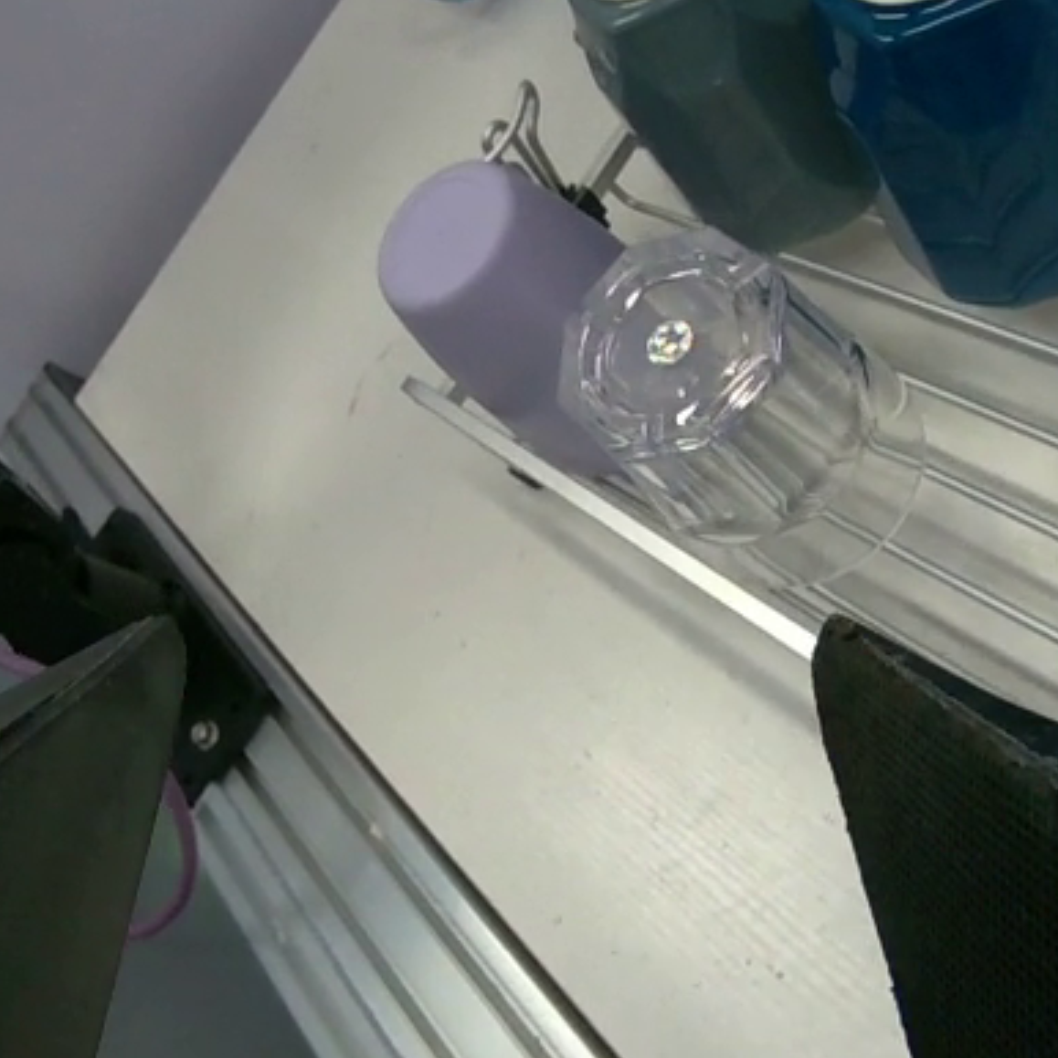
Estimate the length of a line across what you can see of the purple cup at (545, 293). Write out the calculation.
Real size ~ 6.6 cm
Edge pixels: (464, 386), (604, 228)
Size in pixels = sqrt((604 - 464)**2 + (386 - 228)**2) = 211 px
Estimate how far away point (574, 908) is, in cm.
38.4
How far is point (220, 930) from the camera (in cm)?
47.4
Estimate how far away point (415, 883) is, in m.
0.425
